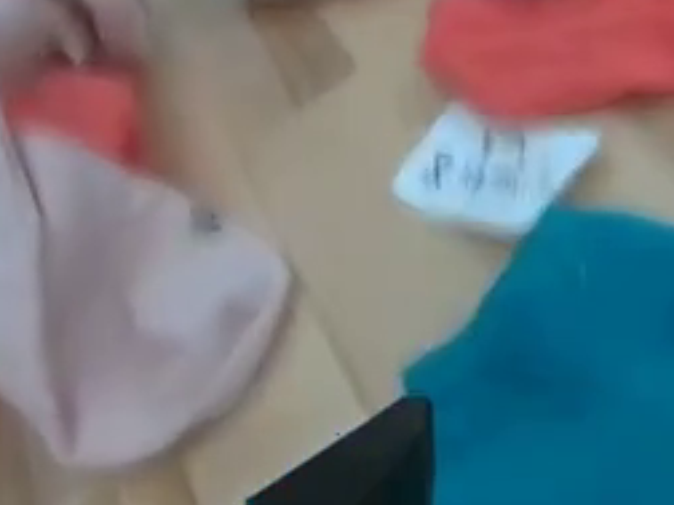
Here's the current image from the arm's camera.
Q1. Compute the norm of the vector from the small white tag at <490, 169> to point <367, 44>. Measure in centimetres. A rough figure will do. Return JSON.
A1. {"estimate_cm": 7}

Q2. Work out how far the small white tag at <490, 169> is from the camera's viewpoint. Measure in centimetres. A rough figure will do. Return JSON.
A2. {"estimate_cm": 22}

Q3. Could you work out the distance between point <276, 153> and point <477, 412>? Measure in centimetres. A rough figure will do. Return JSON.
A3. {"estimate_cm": 11}

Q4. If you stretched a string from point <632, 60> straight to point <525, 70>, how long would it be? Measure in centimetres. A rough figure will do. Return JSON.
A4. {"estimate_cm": 3}

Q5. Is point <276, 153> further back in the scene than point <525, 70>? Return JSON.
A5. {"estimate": true}

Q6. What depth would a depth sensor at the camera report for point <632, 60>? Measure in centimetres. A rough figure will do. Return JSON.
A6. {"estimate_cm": 21}

